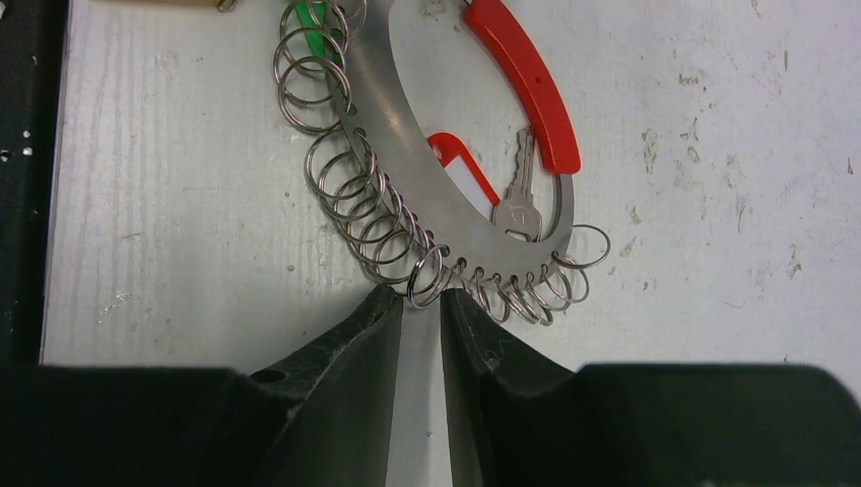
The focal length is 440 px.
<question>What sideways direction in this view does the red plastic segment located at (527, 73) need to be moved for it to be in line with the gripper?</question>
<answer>left</answer>
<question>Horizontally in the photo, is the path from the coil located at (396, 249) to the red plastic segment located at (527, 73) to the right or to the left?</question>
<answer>right</answer>
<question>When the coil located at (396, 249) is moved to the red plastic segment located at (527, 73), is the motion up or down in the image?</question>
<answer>up</answer>
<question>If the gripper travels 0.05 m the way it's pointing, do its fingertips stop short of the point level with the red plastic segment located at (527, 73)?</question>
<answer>yes</answer>
